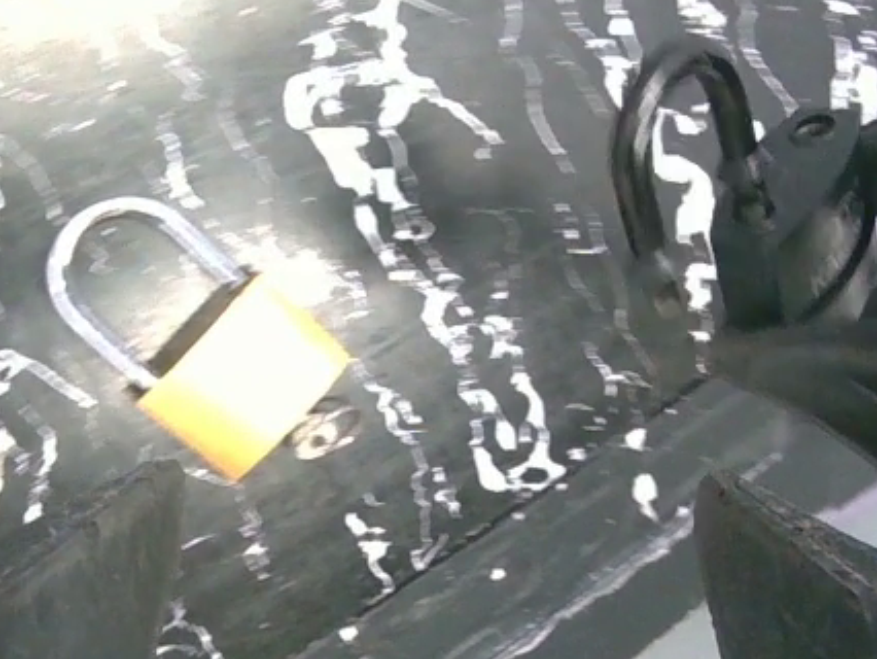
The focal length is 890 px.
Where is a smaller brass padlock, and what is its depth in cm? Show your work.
Pixel: (250, 361)
Edge pixels: (61, 230), (302, 423)
Apparent span = sqrt((302 - 61)^2 + (423 - 230)^2) = 309 px
Real span: about 11.1 cm
Distance from the camera = focal length * real span / apparent span = 890 * 11.1 / 309 = 32.0 cm
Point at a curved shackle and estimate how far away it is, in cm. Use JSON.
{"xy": [128, 206], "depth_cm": 31.6}
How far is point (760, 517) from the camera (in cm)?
11.8
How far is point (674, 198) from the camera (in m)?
0.43
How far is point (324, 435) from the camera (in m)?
0.36
